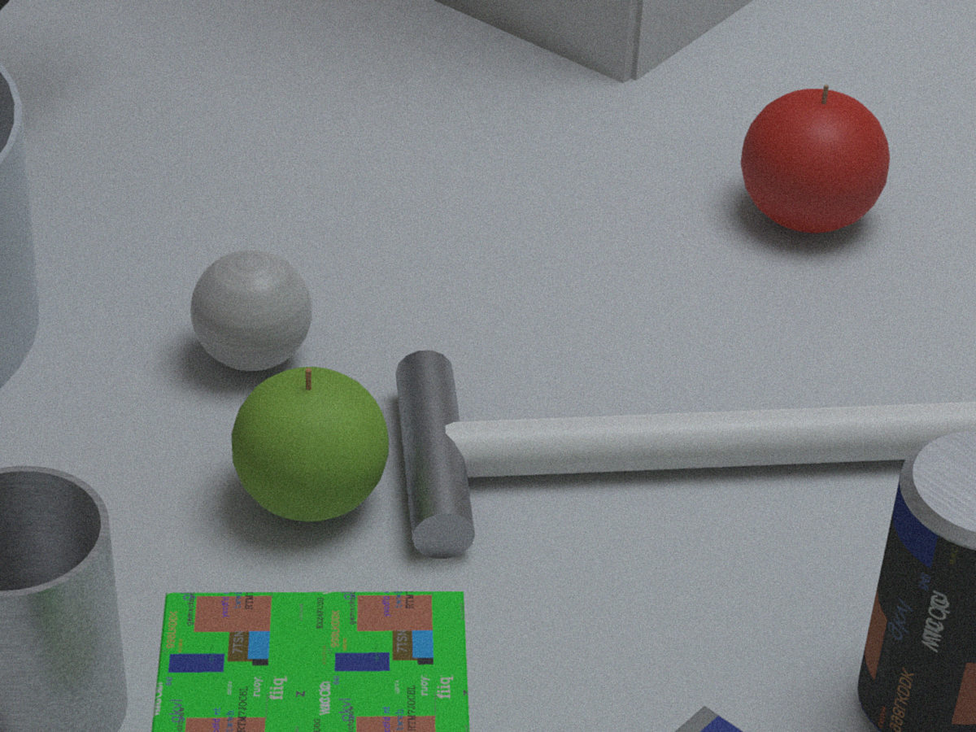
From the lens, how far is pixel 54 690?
818 mm

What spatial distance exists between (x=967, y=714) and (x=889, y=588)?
0.059 meters

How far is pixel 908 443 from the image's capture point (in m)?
0.986

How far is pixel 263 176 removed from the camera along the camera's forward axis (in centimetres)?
116.1

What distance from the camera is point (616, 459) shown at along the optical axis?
97.4 cm

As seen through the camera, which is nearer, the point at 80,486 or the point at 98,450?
the point at 80,486

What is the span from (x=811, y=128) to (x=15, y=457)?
42.1 centimetres

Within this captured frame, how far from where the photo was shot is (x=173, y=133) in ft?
3.903

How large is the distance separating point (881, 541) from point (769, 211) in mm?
224

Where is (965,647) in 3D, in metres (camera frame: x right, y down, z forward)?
(0.178, 0.105, 0.819)

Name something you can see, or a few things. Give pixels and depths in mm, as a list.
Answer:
- hammer (623,444): 973 mm

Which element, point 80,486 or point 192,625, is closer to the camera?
point 192,625

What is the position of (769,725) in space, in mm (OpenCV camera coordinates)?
(112, 144, 876)

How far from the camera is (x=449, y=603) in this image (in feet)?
2.293

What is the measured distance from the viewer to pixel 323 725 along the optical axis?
2.159 feet

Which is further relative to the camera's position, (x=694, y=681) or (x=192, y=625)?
(x=694, y=681)

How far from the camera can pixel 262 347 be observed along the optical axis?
1.005 metres

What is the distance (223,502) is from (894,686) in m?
0.304
